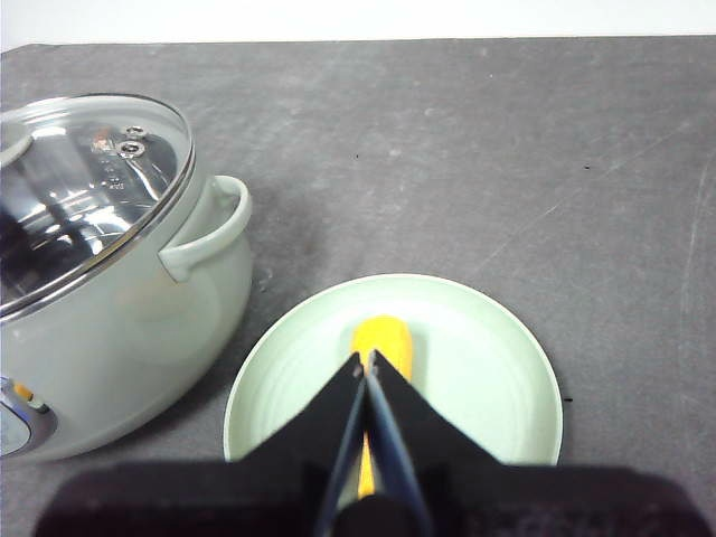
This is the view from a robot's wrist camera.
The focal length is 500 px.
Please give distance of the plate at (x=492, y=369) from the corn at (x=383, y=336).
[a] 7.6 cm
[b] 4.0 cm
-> [a] 7.6 cm
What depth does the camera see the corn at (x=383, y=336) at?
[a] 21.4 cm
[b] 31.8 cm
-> [b] 31.8 cm
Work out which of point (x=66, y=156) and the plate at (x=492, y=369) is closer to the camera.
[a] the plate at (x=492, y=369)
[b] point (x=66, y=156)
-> [a] the plate at (x=492, y=369)
